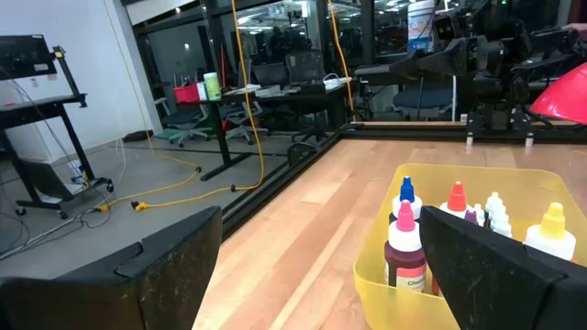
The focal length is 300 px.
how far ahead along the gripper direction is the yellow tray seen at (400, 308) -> 0.089 m
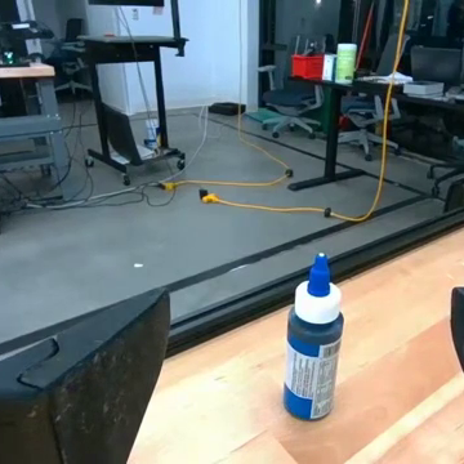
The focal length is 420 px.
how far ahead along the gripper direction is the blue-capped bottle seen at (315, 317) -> 0.117 m
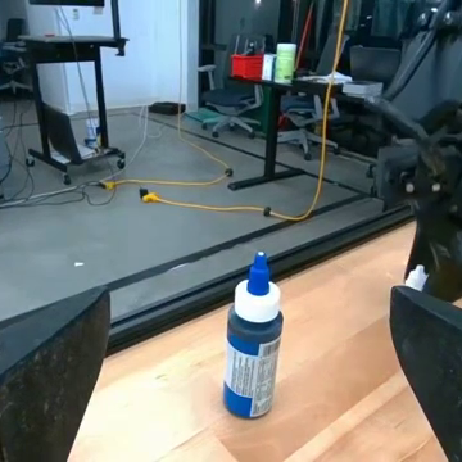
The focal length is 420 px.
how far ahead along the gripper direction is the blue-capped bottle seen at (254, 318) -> 0.117 m
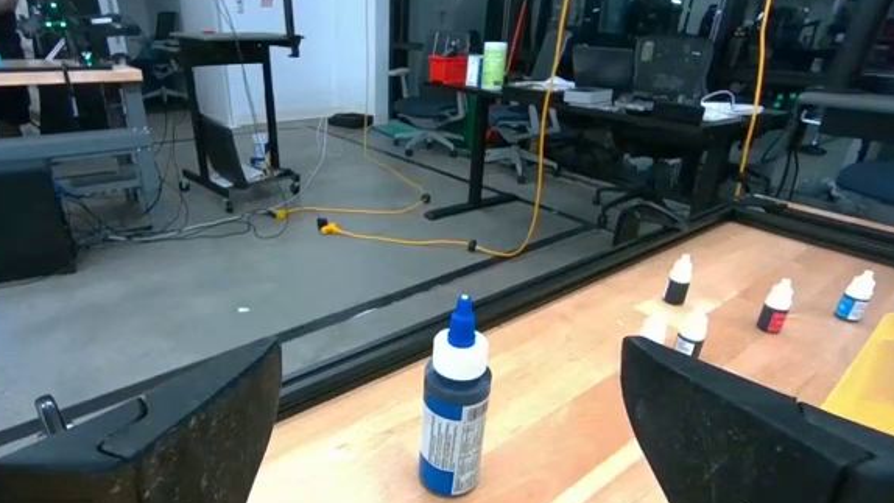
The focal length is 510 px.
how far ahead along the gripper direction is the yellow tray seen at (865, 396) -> 0.169 m
